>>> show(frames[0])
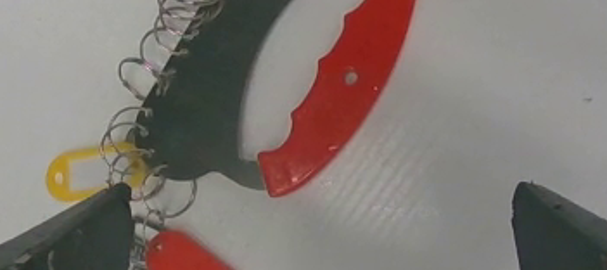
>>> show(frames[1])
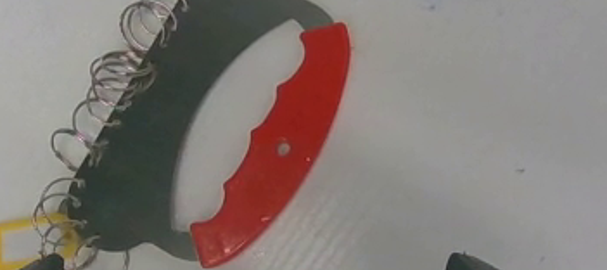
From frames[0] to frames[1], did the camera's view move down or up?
up
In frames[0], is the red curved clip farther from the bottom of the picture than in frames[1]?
yes
